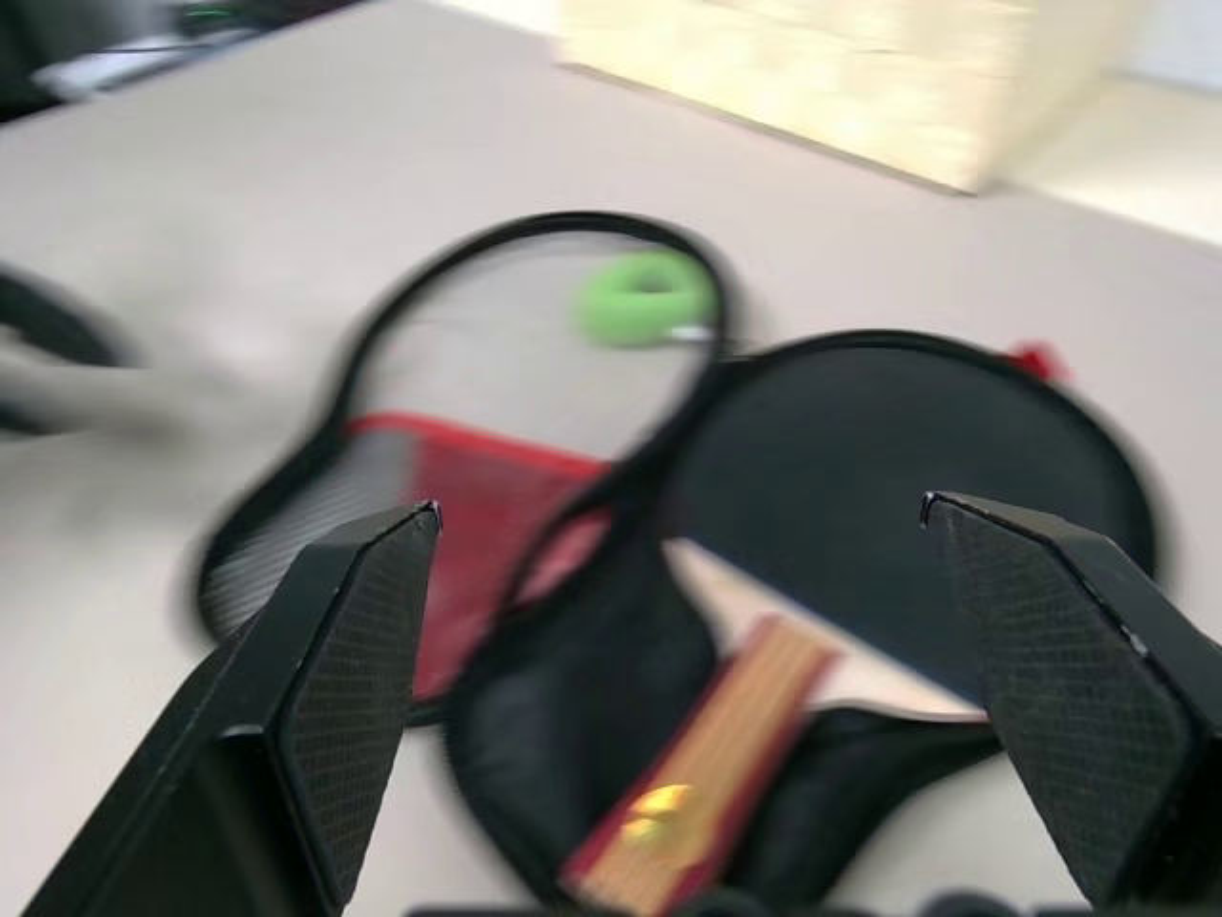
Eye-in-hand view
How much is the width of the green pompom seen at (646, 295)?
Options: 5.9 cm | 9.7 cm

5.9 cm

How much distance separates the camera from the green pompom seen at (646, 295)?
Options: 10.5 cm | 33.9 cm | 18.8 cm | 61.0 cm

33.9 cm

